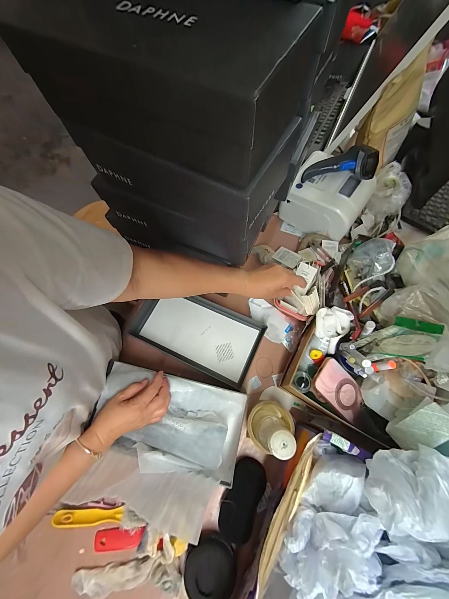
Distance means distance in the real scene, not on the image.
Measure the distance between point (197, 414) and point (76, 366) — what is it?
28.9 cm

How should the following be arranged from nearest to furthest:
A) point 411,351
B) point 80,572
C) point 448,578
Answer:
point 448,578, point 411,351, point 80,572

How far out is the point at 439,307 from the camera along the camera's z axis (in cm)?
41.3

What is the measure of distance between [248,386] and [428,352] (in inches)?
13.33

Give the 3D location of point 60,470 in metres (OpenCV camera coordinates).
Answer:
(-0.248, 0.258, 0.353)

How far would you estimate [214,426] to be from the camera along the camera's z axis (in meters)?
0.455

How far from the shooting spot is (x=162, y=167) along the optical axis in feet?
0.980

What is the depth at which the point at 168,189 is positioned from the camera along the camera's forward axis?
332 millimetres

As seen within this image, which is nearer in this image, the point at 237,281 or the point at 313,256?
the point at 237,281

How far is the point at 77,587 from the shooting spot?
0.420 meters

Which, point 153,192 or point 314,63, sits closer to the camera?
point 314,63

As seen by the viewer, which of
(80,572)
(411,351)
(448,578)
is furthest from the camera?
(80,572)

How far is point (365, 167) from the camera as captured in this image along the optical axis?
1.793ft

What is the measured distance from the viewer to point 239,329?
58.8cm

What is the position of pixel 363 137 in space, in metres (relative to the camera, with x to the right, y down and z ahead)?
(0.352, -0.411, 0.591)

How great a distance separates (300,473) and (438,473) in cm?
18.1

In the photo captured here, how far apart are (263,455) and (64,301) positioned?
19.45 inches

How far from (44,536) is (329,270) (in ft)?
2.627

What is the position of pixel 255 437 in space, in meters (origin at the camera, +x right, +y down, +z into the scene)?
(0.060, 0.263, 0.447)

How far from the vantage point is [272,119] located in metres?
0.323

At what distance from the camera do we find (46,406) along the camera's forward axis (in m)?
0.229

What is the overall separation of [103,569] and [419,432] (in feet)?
2.033

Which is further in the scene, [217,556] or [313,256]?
[313,256]
